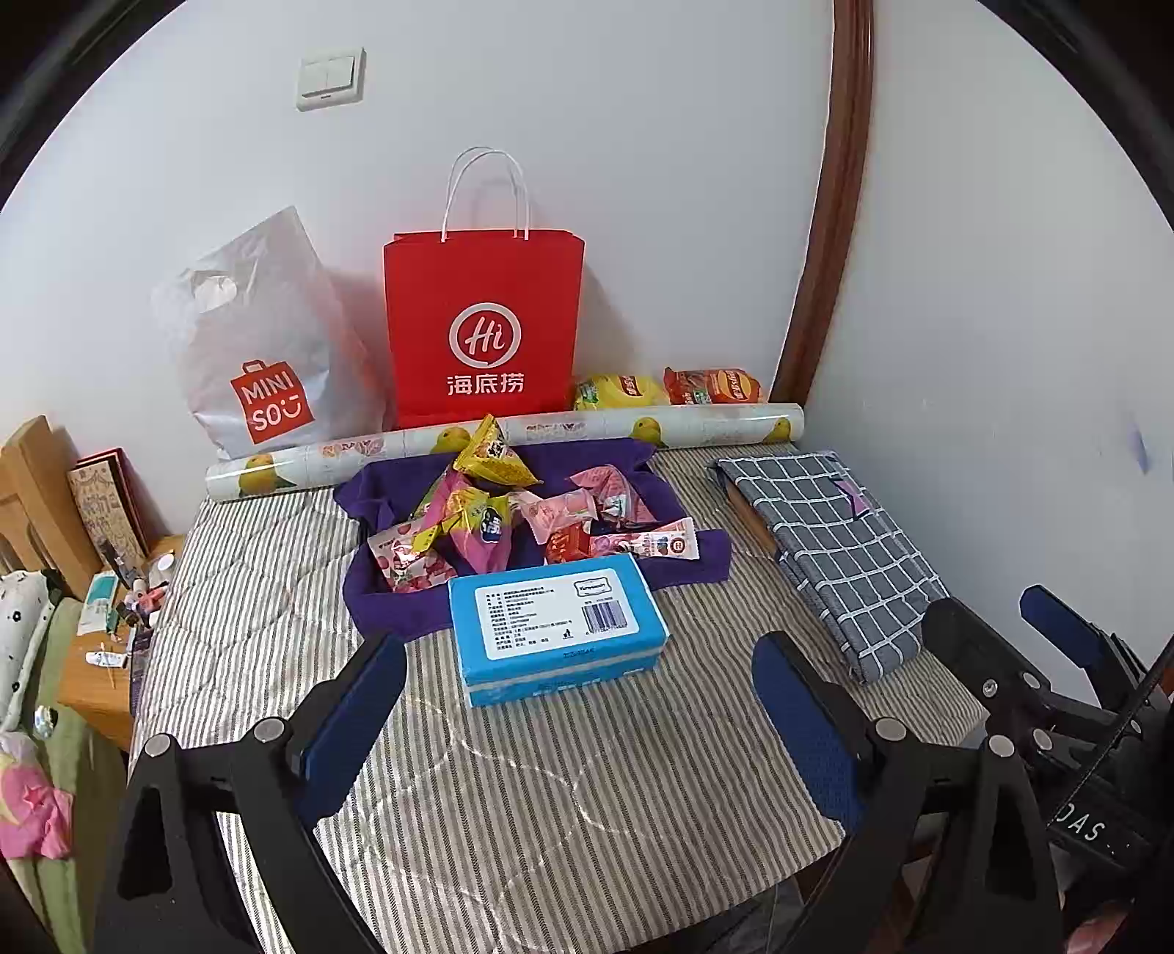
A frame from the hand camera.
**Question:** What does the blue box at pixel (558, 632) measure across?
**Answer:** 9.9 centimetres

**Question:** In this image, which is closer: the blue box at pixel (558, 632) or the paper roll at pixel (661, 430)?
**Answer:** The blue box

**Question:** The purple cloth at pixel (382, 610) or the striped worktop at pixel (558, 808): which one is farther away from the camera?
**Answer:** The purple cloth

